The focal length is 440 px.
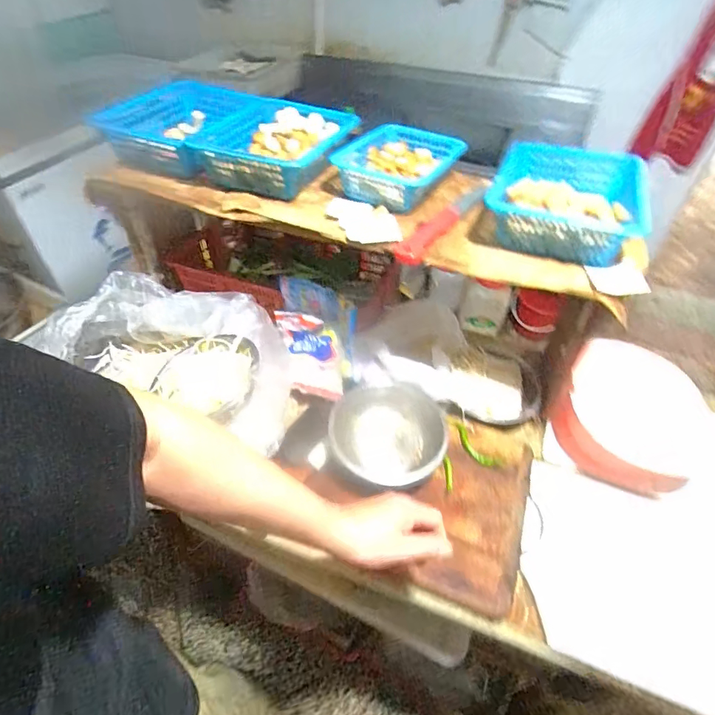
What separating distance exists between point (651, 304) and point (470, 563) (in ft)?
7.041

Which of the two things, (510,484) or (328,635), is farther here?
(328,635)

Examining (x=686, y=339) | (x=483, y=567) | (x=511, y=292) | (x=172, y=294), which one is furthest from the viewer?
(x=686, y=339)

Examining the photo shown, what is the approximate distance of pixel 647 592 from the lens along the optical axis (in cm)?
64.4

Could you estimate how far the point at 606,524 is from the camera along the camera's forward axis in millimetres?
709

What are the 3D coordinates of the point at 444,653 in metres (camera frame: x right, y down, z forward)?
(0.148, 0.504, 0.753)

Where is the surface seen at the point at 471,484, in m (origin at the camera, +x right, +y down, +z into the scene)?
(0.182, 0.204, 0.706)

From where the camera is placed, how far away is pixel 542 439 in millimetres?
794

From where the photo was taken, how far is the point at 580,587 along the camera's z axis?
25.05 inches

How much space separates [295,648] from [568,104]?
2011mm

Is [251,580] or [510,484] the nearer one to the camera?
[510,484]

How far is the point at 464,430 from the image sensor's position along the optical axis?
2.530 feet

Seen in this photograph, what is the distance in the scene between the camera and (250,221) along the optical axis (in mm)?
671

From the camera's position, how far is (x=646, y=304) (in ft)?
7.309

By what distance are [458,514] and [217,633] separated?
0.873 metres

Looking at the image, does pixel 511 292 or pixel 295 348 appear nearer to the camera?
pixel 295 348

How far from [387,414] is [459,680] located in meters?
0.755

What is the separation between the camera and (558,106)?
1674 millimetres

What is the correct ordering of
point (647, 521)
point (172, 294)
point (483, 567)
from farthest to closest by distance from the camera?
point (172, 294) → point (647, 521) → point (483, 567)

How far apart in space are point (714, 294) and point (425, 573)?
2.238 metres

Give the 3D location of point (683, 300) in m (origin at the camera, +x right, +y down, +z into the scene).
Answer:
(1.591, -0.276, 2.157)

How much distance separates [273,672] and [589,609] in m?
0.870

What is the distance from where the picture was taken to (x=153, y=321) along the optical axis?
0.852 m
